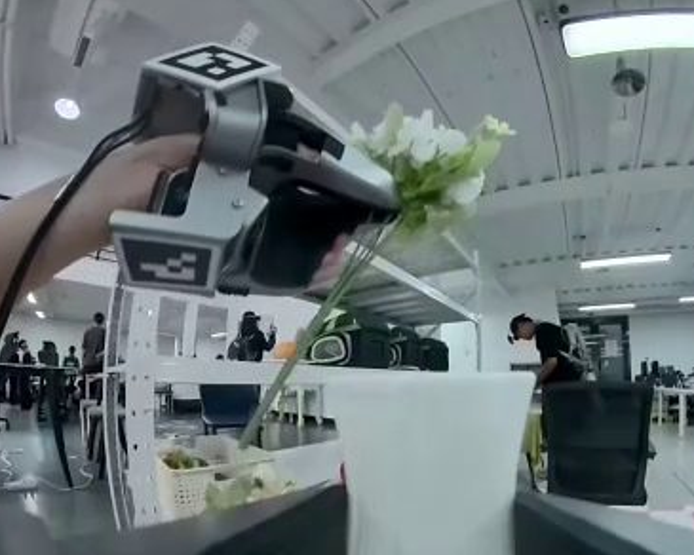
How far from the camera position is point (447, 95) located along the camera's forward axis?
190.0cm

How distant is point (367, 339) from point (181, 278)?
1060 millimetres

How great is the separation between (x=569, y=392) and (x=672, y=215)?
3303mm

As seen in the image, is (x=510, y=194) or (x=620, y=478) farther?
(x=510, y=194)

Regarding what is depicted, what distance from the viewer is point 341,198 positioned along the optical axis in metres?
0.204

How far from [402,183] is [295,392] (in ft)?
14.075

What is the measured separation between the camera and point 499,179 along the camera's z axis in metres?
2.586

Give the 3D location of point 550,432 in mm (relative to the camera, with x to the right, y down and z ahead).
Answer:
(902, 677, 942)

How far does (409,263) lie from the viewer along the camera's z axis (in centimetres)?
214.1

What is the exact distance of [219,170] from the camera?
0.152 meters

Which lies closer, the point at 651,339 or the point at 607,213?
the point at 607,213

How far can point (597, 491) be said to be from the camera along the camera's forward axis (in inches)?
26.79

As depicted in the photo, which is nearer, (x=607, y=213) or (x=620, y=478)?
(x=620, y=478)

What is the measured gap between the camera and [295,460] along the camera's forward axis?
1071 mm

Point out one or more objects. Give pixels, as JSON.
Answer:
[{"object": "vase", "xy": [430, 554]}]

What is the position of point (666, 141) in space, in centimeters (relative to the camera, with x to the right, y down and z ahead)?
(242.6, -137.4, 145.0)

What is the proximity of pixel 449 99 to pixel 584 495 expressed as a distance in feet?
8.409

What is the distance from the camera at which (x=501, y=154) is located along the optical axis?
2286 mm
